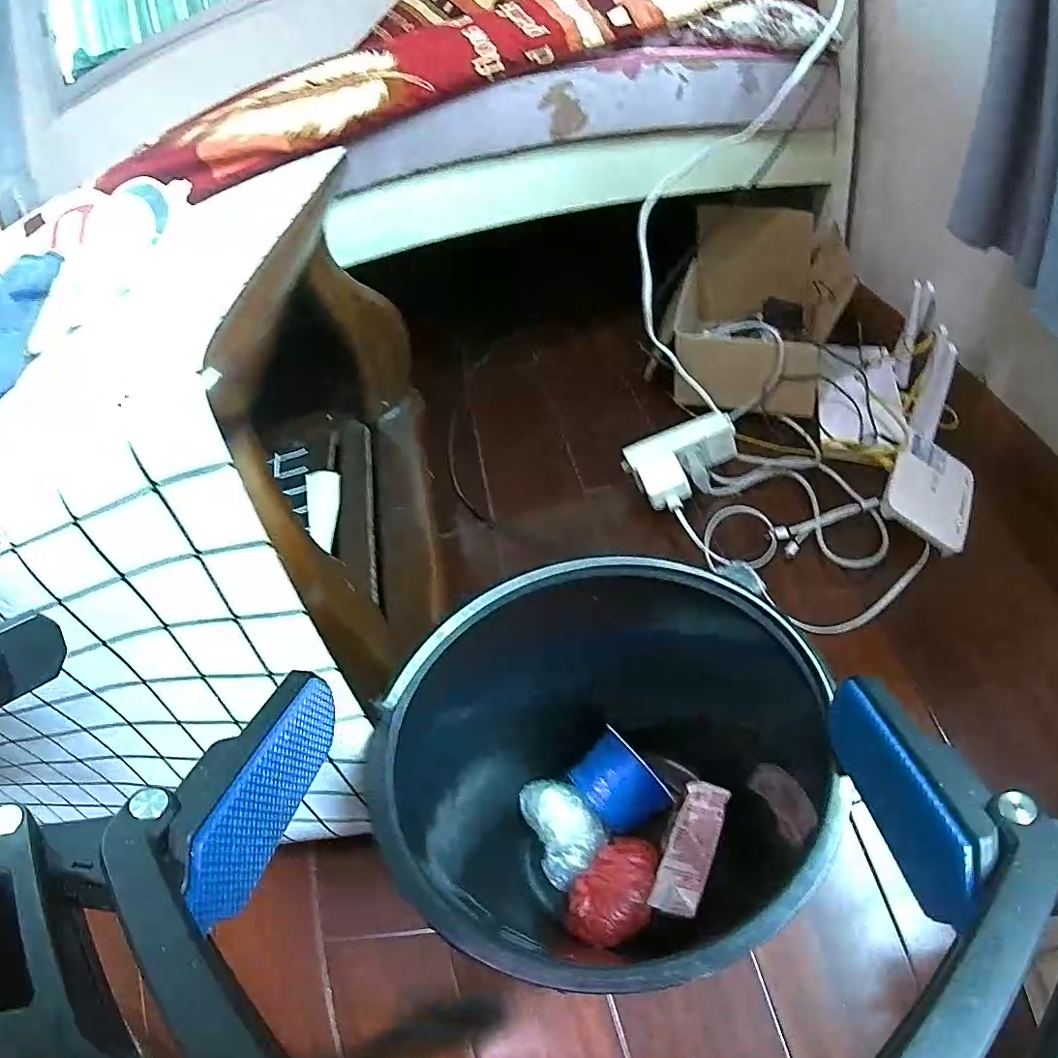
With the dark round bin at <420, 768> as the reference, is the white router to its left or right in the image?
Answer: Right.
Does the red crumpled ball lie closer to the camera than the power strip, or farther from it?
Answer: Closer.
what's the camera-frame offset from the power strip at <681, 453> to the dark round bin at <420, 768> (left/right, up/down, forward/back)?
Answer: Left by 0.212 m, down by 0.215 m and back by 0.366 m.
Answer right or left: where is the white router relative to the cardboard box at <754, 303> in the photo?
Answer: Right.
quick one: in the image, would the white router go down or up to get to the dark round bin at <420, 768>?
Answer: Down.
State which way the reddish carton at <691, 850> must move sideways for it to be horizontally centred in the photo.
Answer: Left.
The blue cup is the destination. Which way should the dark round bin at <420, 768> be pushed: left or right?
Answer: Right.
